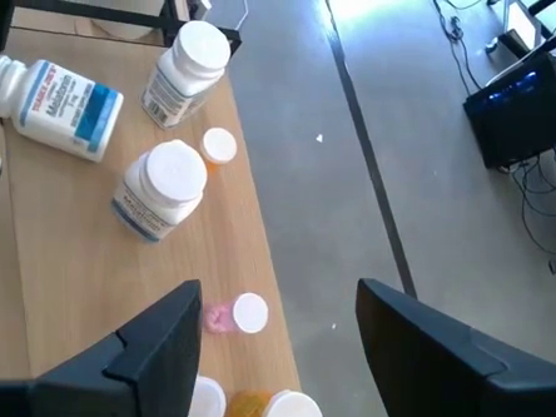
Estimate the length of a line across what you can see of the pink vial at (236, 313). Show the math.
True span ≈ 2.1 cm
Opposite edges: (236, 298), (236, 331)
Apparent span = 331 - 298 = 33 px
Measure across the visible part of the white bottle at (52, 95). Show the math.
True span ≈ 5.4 cm
Opposite edges: (35, 139), (63, 68)
Apparent span = √((63 - 35)² + (139 - 68)²) = 76 px
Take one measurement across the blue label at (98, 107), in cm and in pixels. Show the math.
True span ≈ 3.9 cm
Opposite edges: (86, 140), (107, 87)
Apparent span = √((107 - 86)² + (140 - 87)²) = 57 px
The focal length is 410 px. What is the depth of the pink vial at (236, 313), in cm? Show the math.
Depth = focal length × true span / apparent span = 410 × 2.1 / 33 = 26.1 cm
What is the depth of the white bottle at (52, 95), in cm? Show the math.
Depth = focal length × true span / apparent span = 410 × 5.4 / 76 = 29.1 cm
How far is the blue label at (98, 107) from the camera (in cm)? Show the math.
Depth = focal length × true span / apparent span = 410 × 3.9 / 57 = 28.1 cm
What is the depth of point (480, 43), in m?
2.886
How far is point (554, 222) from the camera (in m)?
2.598
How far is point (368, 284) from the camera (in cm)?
10.0
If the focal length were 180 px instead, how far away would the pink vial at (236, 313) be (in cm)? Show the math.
Depth = focal length × true span / apparent span = 180 × 2.1 / 33 = 11.5 cm
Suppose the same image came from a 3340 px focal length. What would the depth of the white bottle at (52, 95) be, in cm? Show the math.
Depth = focal length × true span / apparent span = 3340 × 5.4 / 76 = 237.3 cm
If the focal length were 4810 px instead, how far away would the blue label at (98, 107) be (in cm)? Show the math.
Depth = focal length × true span / apparent span = 4810 × 3.9 / 57 = 329.1 cm
